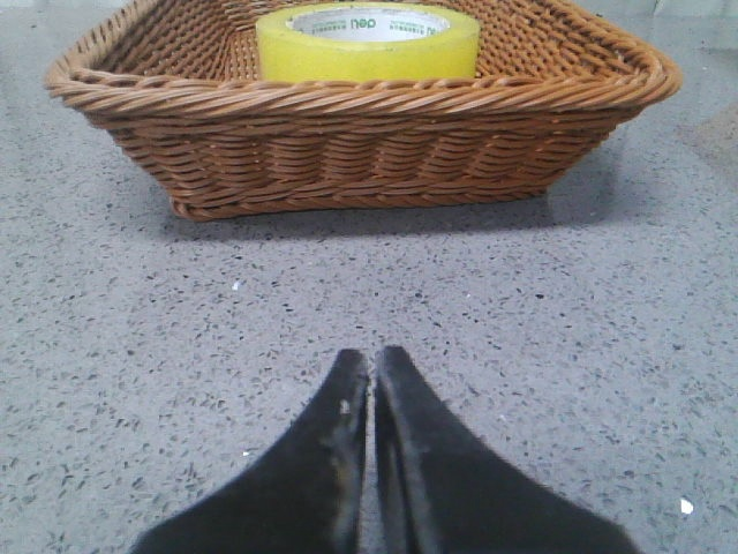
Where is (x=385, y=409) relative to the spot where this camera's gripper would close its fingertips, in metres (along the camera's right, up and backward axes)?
(0.003, 0.009, 0.027)

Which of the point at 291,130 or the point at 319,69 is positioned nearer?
the point at 291,130

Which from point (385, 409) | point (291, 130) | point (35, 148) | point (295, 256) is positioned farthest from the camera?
point (35, 148)

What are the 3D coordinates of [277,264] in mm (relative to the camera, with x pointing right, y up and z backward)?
(-37, -4, -228)

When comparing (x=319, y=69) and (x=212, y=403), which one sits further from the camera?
(x=319, y=69)

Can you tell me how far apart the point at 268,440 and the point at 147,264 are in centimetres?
10.2

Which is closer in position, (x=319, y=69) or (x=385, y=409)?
(x=385, y=409)

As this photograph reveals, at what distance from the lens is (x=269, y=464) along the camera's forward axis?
0.069m

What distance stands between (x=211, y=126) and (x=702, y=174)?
0.248 metres

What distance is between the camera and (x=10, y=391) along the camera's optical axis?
0.173m

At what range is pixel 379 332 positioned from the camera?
196 millimetres

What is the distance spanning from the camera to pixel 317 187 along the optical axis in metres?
0.243

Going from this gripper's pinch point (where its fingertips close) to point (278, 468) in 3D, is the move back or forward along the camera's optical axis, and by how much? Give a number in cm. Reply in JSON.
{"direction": "back", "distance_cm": 4.9}

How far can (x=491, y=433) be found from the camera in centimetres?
16.3

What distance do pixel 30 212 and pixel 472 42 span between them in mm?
217

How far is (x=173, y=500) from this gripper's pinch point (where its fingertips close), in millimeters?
64

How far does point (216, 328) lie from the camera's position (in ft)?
0.646

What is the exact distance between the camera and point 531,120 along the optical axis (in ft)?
0.704

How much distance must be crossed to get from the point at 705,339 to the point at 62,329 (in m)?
0.219

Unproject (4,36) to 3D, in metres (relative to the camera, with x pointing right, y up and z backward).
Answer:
(-0.321, 0.191, -0.503)

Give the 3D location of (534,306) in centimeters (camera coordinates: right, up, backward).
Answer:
(6.0, -1.9, -20.8)

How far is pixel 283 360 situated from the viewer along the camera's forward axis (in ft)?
0.606

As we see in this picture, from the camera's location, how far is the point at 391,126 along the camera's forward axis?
8.25 inches

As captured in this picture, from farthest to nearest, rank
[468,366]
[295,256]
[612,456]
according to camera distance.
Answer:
[295,256] → [468,366] → [612,456]

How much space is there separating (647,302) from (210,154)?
17.3 centimetres

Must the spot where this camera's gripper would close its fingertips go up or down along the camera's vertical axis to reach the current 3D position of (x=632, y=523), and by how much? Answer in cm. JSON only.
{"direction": "down", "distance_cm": 3.3}

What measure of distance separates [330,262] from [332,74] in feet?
0.277
